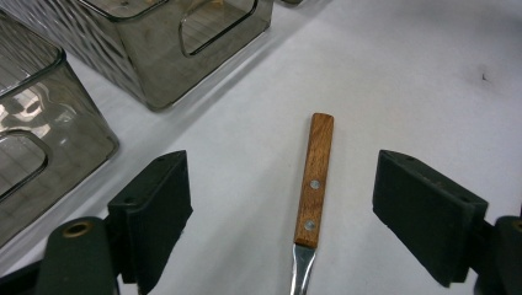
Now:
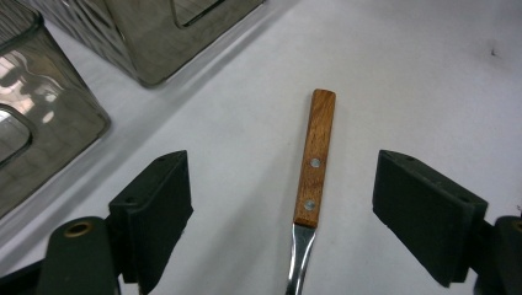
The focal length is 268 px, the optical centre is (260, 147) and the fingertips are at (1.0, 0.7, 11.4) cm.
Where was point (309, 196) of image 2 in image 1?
[309, 216]
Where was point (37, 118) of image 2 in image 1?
[53, 142]
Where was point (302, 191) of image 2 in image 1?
[302, 211]
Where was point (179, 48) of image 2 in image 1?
[185, 74]
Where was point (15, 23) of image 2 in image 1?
[37, 56]
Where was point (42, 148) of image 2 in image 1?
[55, 170]
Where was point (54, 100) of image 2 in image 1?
[69, 124]
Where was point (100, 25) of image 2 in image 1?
[113, 55]
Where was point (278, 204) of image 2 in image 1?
[279, 224]
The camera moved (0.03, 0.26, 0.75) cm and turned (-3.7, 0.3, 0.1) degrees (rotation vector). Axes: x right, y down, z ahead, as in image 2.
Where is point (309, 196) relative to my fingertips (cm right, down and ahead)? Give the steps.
In image 1: (309, 216)
Lens distortion: small
Corrected for the turn = (309, 216) rotated by (3.7, -0.3, -0.1) degrees = (307, 198)
Parallax in x = 307 - 309 = -2 px, too small to triangulate
Estimated depth: about 15.0 cm
Right of the camera = (x - centre x) * depth / focal length = (309 - 260) * 15.0 / 268 = 2.7 cm
Down from the camera = (y - centre y) * depth / focal length = (196 - 147) * 15.0 / 268 = 2.7 cm
Offset = (right, down, depth) - fingertips = (2.7, 2.7, 15.0) - (1.0, 0.7, 11.4) = (1.7, 2.0, 3.6) cm
Would the fingertips close on that exact spot? no
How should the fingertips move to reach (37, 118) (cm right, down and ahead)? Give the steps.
In image 1: (53, 142)
Lens distortion: small
Corrected for the turn = (53, 142) rotated by (3.7, -0.3, -0.1) degrees = (50, 125)
Parallax in x = 50 - 37 = 13 px
Pixels from centre = 50 - 260 = -210 px
Depth = (focal length * move right - pixels from centre * move ahead) / parallax = (268 * 0.03 - (-210) * 0.75) / 13 = (8.04 - (-157.5)) / 13 = 165.54 / 13 = 12.7 cm
Right of the camera = (x - centre x) * depth / focal length = (37 - 260) * 12.7 / 268 = -10.6 cm
Down from the camera = (y - centre y) * depth / focal length = (118 - 147) * 12.7 / 268 = -1.4 cm
Offset = (right, down, depth) - fingertips = (-10.6, -1.4, 12.7) - (1.0, 0.7, 11.4) = (-11.6, -2.1, 1.3) cm
Would the fingertips close on that exact spot? no
